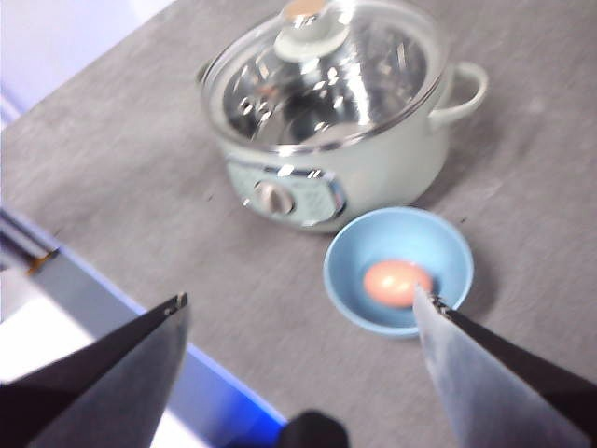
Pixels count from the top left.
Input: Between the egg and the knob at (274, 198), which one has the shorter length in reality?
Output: The knob.
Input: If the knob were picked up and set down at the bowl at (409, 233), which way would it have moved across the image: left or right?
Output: Right.
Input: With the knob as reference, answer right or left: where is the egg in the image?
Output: Right.
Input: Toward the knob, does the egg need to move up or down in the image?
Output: Up.
